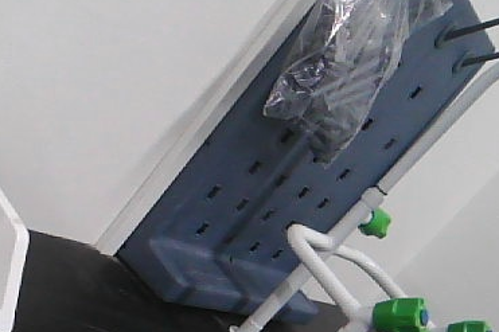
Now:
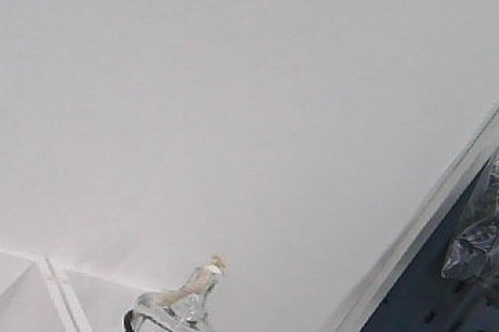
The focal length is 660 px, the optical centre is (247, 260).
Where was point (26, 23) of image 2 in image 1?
out of view
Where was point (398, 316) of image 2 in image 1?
[220, 161]
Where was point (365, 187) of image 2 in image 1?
[185, 1]
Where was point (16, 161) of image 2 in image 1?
out of view
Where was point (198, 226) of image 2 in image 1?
out of view
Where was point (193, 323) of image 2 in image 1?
out of view
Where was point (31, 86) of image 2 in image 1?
out of view
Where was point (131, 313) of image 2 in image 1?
out of view
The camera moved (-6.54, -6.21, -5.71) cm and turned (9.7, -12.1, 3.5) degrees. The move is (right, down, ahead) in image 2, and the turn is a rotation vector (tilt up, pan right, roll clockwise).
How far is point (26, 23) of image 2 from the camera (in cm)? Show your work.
Same point in image 1: out of view, so can't triangulate
Depth by eye ≈ 50.1 cm
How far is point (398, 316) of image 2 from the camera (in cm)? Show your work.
Same point in image 1: (220, 161)
Lens distortion: small
Corrected for the turn = (220, 161) rotated by (-9.7, 12.1, -3.5) degrees = (358, 271)
Disparity in y = 271 - 316 = -45 px
Pixels from centre = 271 - 260 = 11 px
Depth = (focal length · move down - pixels from centre · move ahead) / disparity = (660 · (-6.21) - 11 · (-5.71)) / (-45) = (-4098.6 - (-62.81)) / (-45) = -4035.79 / (-45) = 89.7 cm
